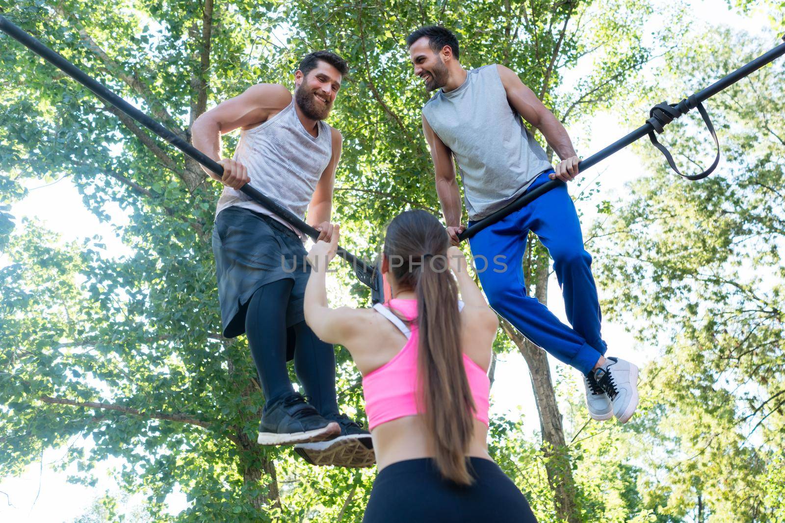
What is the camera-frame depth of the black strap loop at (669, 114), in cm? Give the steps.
Edges: (665, 101), (699, 179)
True span parallel to the image plane ≈ 34.2 cm
Span in pixels = √((699 − 665)² + (179 − 101)²) = 85 px
Focal length ≈ 770 px
Distance = focal length × true span ÷ span in pixels = 770 × 34.2 ÷ 85 = 309.8 cm
